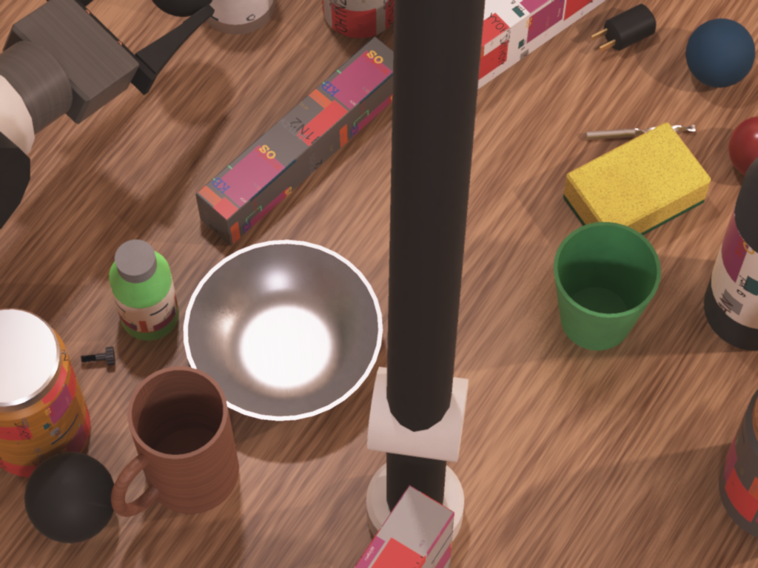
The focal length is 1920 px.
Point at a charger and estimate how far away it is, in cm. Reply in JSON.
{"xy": [628, 28], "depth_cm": 159.7}
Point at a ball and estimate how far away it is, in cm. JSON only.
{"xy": [69, 497], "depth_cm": 137.5}
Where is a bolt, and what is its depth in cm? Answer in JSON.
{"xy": [101, 356], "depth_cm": 148.4}
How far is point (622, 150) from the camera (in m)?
1.53
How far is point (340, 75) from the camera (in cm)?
155.6
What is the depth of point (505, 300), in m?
1.51
